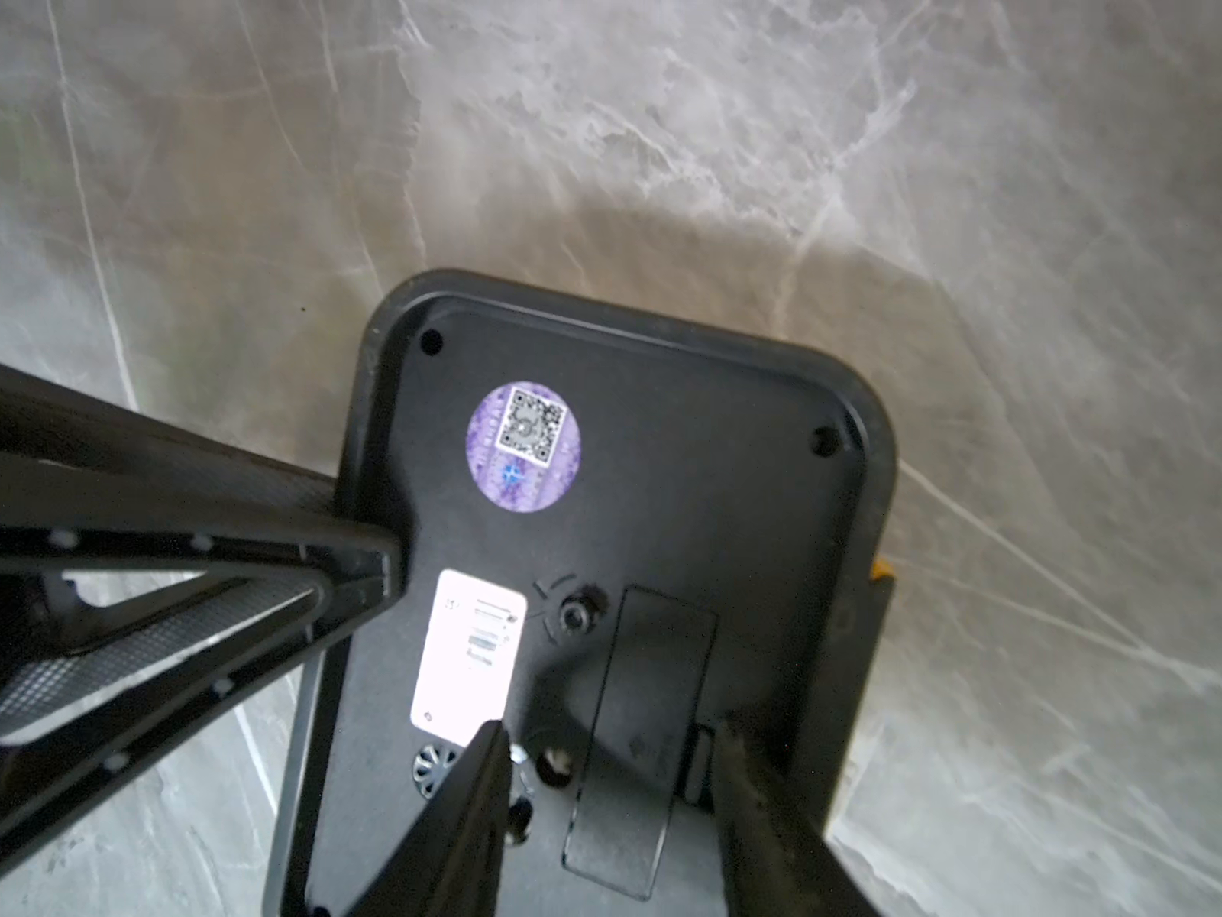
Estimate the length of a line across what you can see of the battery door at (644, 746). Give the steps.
Real span ≈ 1.8 cm
Endpoints: (592, 733), (684, 756)
Span in pixels = √((684 − 592)² + (756 − 733)²) = 95 px
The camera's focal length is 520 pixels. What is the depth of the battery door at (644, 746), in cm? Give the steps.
Depth = focal length × real span / span in pixels = 520 × 1.8 / 95 = 9.9 cm
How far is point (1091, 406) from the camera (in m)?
0.112
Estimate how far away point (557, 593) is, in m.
0.099
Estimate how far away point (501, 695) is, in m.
0.102
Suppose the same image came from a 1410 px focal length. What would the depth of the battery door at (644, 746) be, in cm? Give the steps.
Depth = focal length × real span / span in pixels = 1410 × 1.8 / 95 = 26.7 cm
